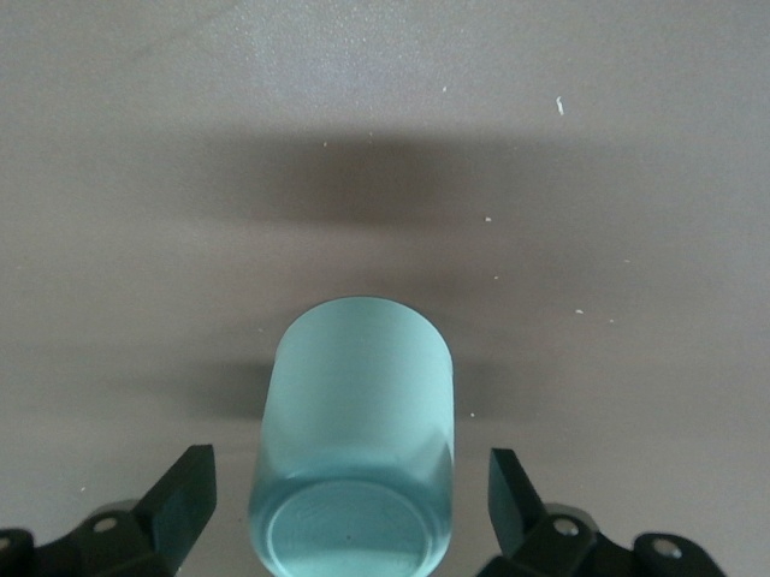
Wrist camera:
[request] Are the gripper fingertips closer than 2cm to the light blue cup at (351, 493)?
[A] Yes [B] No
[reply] [B] No
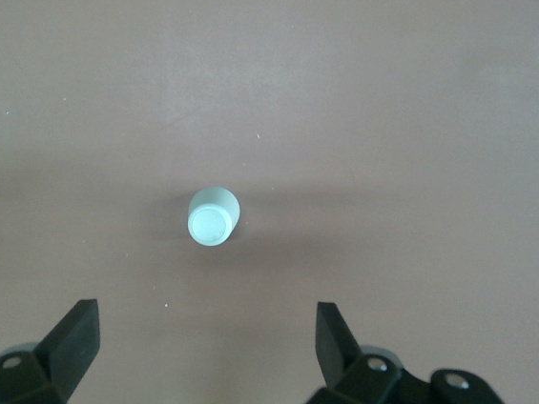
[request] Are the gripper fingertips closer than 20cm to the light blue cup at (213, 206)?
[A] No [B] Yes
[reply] [A] No
